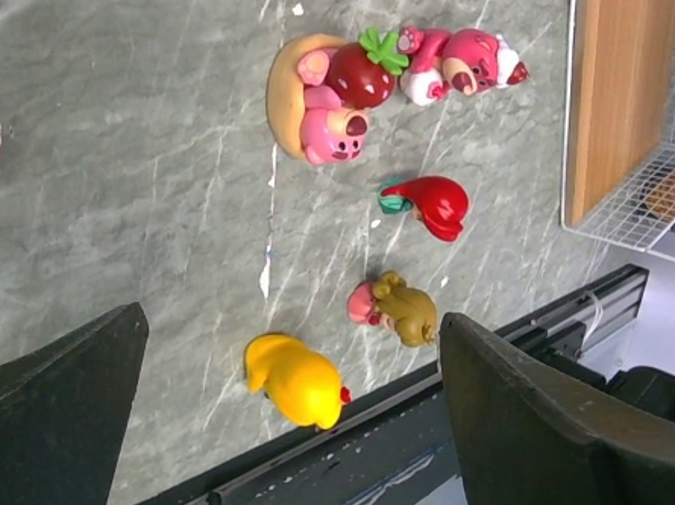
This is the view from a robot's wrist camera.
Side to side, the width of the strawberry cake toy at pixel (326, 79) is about 52 mm.
